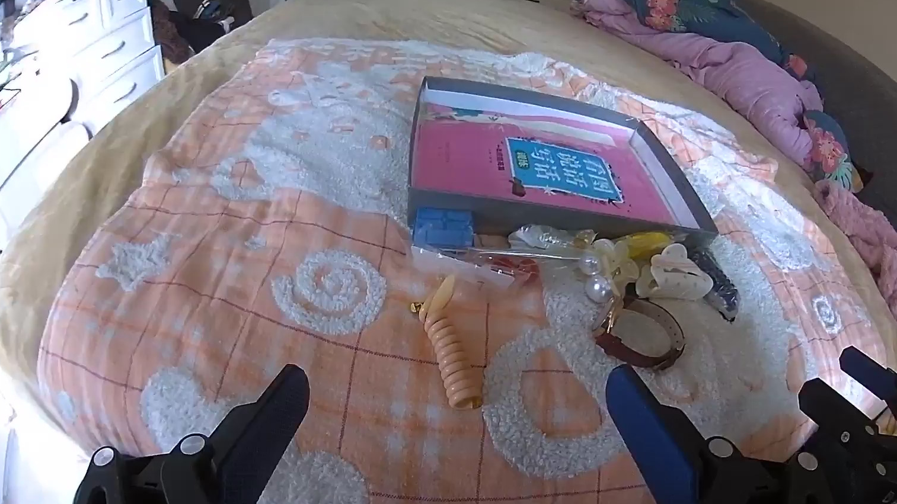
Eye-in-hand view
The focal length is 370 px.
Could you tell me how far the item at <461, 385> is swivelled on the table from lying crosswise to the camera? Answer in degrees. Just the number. 76
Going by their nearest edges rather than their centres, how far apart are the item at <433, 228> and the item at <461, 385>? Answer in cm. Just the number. 4.0
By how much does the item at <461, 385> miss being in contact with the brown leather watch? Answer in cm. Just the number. 9.0
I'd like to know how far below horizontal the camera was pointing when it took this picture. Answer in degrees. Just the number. 47
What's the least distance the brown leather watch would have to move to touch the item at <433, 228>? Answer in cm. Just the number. 10.5
